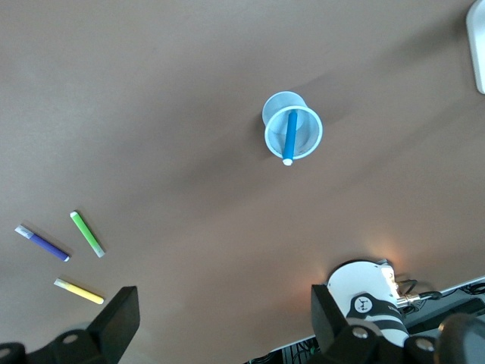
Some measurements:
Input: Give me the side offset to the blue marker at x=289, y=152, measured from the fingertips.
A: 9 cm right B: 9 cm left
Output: A
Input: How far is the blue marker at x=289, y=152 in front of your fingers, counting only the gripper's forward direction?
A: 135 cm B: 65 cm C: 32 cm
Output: C
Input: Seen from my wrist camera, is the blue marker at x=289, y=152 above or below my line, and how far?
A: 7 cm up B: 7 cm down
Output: A
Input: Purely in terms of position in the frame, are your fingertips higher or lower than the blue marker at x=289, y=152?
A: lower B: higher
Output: A
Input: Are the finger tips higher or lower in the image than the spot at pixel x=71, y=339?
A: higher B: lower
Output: A
